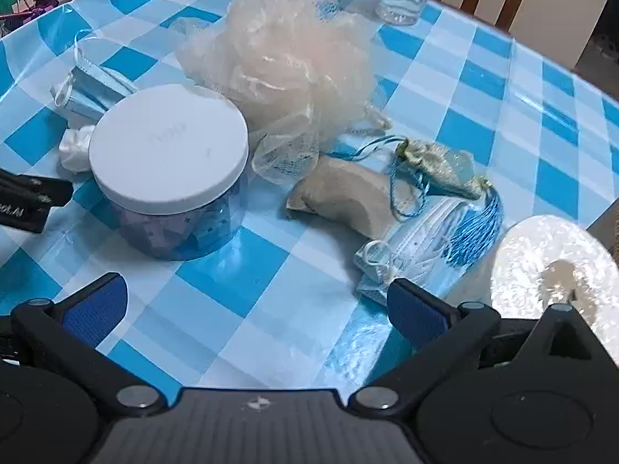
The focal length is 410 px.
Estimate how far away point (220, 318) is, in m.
0.244
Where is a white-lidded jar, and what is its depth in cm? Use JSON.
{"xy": [168, 155], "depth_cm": 23.1}
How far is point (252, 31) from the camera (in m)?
0.256
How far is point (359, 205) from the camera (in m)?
0.262
